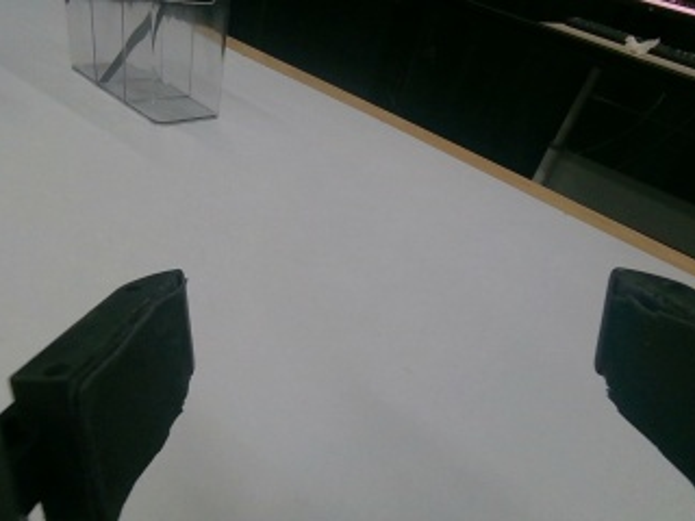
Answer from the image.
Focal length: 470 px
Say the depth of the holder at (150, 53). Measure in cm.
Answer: 32.2
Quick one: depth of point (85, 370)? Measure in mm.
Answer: 61
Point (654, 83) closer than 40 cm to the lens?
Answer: No
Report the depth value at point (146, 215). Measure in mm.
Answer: 257
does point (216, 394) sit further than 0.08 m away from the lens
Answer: Yes
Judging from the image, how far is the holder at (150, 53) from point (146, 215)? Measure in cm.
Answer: 13.7
